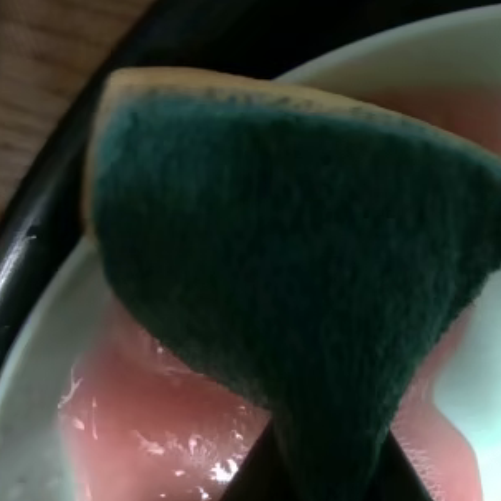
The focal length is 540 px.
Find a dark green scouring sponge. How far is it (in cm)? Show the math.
Position in the image: (306, 224)
Edge pixels: (92, 148), (415, 367)
Size in pixels = sqrt((415 - 92)^2 + (367 - 148)^2) = 390 px
Physical size ≈ 5.6 cm
Distance = focal length * physical size / size in pixels = 540 * 5.6 / 390 = 7.8 cm
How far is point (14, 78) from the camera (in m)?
0.086
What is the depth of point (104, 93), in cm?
7.7
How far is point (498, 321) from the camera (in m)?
0.104
